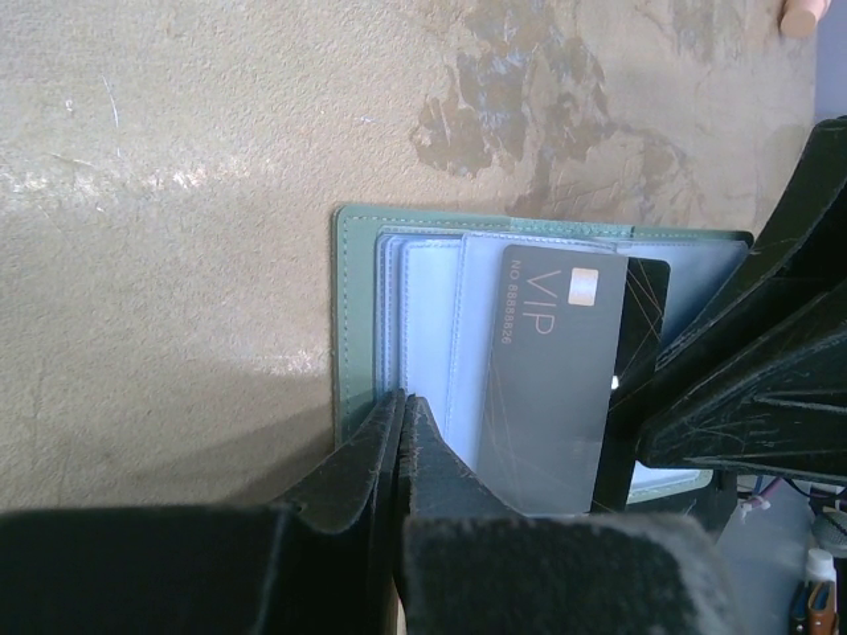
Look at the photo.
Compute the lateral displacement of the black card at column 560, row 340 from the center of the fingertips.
My estimate is 0.046 m right.
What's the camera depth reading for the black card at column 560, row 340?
0.153 m from the camera.
